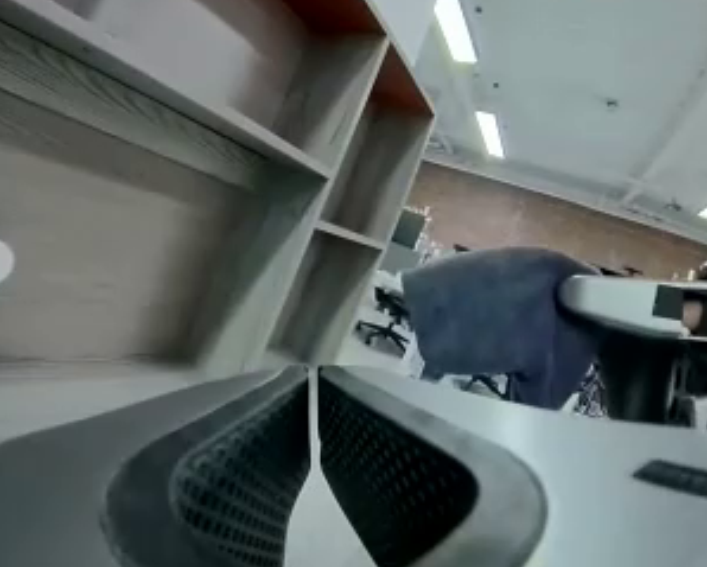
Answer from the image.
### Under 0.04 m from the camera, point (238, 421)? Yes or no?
No

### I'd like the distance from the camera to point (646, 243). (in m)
Approximately 4.558 m

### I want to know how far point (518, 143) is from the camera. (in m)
Approximately 4.498 m

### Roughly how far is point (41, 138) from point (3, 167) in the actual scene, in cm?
Approximately 4.5 cm

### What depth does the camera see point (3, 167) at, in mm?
Approximately 224 mm

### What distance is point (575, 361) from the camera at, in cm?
Approximately 21.5 cm

